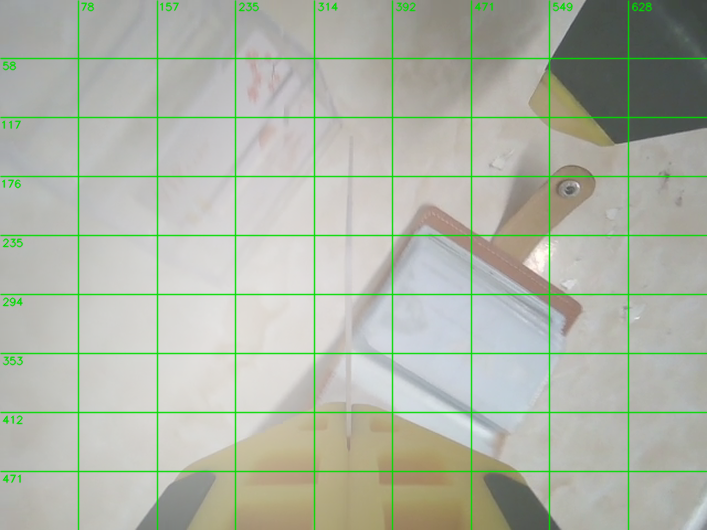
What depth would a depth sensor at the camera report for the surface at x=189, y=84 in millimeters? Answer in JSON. {"result_mm": 214}
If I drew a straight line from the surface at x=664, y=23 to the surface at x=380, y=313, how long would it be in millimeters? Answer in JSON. {"result_mm": 148}
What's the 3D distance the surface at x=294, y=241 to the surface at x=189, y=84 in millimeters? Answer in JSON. {"result_mm": 93}
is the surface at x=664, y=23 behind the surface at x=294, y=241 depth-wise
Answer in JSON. {"result": false}
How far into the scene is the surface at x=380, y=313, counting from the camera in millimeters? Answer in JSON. {"result_mm": 213}
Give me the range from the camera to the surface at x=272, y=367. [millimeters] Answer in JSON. {"result_mm": 222}
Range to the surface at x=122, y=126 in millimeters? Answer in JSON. {"result_mm": 210}
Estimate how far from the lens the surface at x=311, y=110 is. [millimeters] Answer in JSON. {"result_mm": 221}
